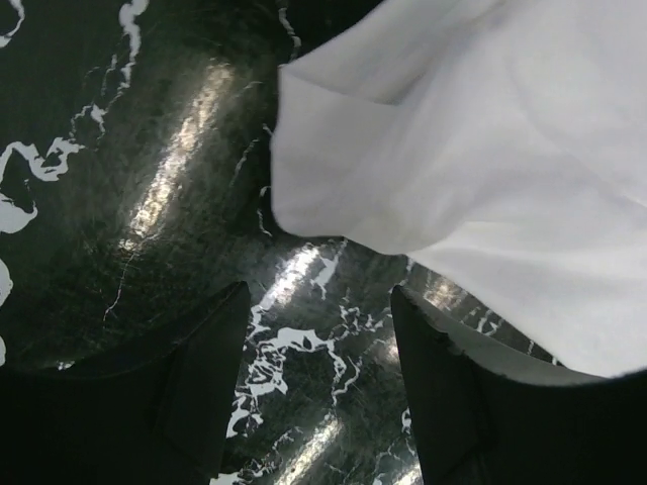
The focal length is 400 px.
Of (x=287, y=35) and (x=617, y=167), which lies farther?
(x=617, y=167)

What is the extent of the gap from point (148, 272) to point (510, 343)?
0.612ft

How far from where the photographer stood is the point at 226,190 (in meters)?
0.17

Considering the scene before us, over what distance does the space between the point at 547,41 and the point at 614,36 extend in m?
0.03

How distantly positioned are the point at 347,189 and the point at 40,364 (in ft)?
0.57

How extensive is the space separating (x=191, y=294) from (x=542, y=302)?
17.0 cm

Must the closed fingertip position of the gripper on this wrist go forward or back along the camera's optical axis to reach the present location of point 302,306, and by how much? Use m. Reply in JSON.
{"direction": "forward", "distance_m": 0.042}

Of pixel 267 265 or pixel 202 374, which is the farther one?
pixel 267 265

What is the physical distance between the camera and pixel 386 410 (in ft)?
0.73

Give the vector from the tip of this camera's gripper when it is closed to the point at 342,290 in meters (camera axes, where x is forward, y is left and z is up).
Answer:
(0.041, -0.010, -0.002)

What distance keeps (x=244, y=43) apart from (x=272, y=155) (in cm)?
4.2

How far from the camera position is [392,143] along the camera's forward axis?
0.15 m

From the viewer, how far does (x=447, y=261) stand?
0.595 feet

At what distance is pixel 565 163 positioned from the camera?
17.0cm

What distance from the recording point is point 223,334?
0.375 ft

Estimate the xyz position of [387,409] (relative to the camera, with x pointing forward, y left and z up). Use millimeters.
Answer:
(222, -35, -92)

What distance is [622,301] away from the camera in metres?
0.20

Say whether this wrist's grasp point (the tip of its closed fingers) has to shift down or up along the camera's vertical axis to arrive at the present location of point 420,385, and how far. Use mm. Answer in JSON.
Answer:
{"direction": "down", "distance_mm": 20}

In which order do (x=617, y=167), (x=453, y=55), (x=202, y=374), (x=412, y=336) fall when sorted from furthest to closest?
(x=617, y=167) > (x=453, y=55) > (x=412, y=336) > (x=202, y=374)

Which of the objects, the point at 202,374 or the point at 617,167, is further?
the point at 617,167

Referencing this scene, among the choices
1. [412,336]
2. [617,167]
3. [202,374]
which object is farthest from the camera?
[617,167]

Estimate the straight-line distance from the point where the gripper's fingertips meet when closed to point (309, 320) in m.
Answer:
0.05

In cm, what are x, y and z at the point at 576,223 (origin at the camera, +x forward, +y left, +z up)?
(17.9, -11.5, 1.0)

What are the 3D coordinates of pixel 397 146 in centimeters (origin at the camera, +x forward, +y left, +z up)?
(15.0, -2.8, 3.8)

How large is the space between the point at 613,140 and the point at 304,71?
0.443 feet

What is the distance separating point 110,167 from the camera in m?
0.16

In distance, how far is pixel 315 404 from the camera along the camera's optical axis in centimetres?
21.6
